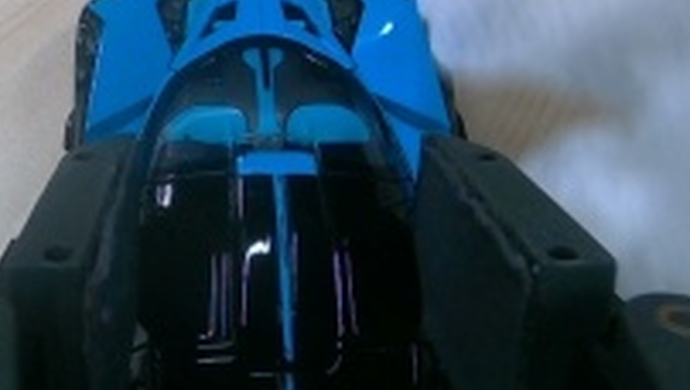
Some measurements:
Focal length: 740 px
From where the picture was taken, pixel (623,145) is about 0.159 m away.
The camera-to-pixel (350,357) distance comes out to 0.087 m.
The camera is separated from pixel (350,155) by 0.102 m.
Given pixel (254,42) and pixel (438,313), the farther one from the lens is pixel (254,42).
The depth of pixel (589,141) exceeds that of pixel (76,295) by 0.093 m.
